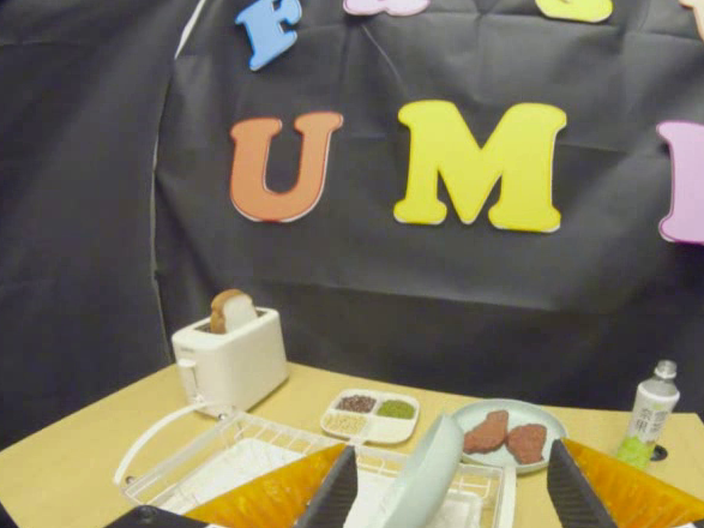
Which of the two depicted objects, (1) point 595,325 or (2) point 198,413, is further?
(1) point 595,325

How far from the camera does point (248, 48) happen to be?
921mm

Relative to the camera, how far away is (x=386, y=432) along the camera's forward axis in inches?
21.99

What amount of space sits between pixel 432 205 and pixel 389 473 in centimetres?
60.2

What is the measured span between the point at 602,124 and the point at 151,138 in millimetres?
1197

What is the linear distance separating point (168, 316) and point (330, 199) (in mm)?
672

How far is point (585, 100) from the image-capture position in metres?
0.648

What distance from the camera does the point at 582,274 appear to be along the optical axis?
0.693 m

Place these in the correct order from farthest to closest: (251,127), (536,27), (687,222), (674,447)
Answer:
(251,127) → (536,27) → (687,222) → (674,447)

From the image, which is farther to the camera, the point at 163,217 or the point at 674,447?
the point at 163,217

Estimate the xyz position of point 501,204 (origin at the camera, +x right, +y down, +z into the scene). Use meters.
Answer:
(0.304, -0.146, 0.752)

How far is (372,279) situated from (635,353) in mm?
627

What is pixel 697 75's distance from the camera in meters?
0.506

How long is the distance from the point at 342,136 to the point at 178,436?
2.547 feet

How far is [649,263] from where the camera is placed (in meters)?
0.625

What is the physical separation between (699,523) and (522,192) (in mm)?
782

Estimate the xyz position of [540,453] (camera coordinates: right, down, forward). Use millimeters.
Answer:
(262, 322, 455)

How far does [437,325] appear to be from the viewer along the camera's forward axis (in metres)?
0.830

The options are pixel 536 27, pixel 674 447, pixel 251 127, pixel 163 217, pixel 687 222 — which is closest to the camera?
pixel 674 447

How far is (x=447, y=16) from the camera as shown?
72.6 cm

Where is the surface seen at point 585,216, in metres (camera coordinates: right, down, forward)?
(0.467, -0.122, 0.680)

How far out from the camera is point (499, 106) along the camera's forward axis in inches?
28.56

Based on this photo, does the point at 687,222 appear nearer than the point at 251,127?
Yes
